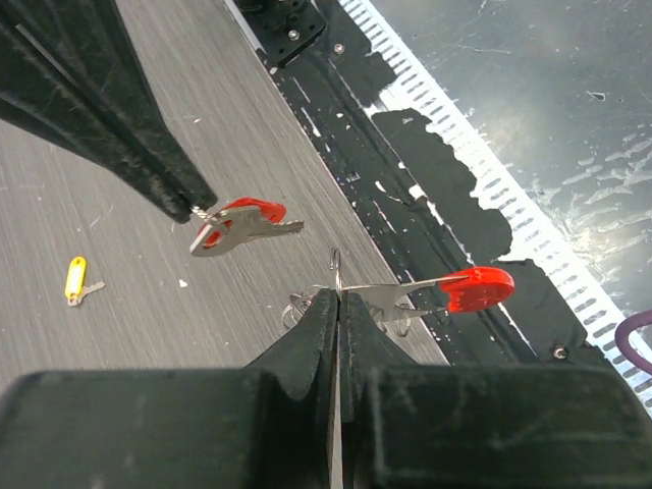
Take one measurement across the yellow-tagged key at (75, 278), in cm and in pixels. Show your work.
True size ≈ 5.4 cm
Edges: (72, 303), (78, 256)
Size in pixels = √((78 - 72)² + (303 - 256)²) = 47 px
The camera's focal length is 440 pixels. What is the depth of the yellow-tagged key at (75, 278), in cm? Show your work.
Distance = focal length × true size / size in pixels = 440 × 5.4 / 47 = 50.6 cm
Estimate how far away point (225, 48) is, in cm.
50.3
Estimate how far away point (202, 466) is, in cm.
3.0
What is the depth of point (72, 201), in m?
0.532
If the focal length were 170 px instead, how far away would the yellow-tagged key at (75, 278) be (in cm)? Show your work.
Distance = focal length × true size / size in pixels = 170 × 5.4 / 47 = 19.5 cm
